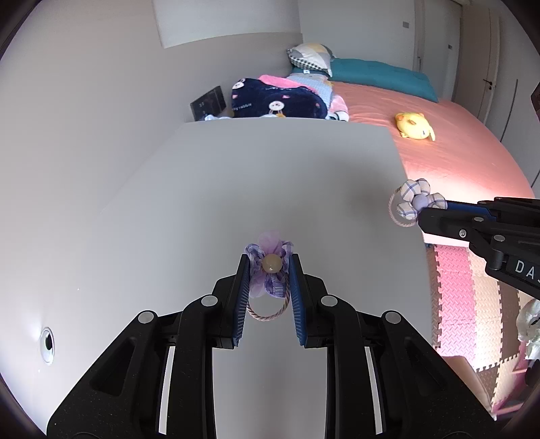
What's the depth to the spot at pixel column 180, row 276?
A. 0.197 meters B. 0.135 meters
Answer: A.
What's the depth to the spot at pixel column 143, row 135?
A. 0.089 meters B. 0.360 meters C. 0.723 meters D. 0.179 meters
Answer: B.
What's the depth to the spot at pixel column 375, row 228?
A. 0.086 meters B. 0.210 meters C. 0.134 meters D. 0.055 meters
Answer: B.
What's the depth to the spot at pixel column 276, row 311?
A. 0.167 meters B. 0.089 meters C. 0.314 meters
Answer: A.
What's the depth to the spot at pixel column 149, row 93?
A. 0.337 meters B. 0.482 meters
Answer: A.
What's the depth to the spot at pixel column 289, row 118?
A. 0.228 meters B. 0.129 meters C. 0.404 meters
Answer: C.
